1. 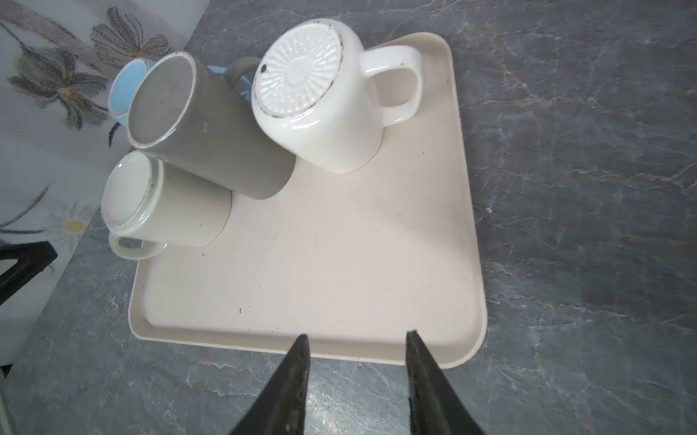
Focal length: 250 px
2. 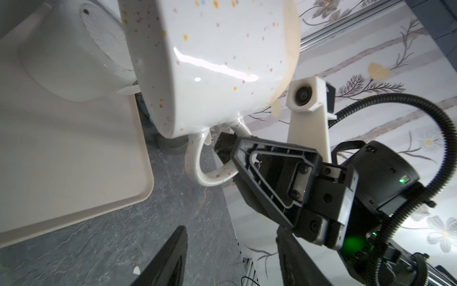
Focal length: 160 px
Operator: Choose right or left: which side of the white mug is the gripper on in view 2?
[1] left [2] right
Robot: 2
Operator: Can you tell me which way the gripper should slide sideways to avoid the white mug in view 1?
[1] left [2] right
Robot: 2
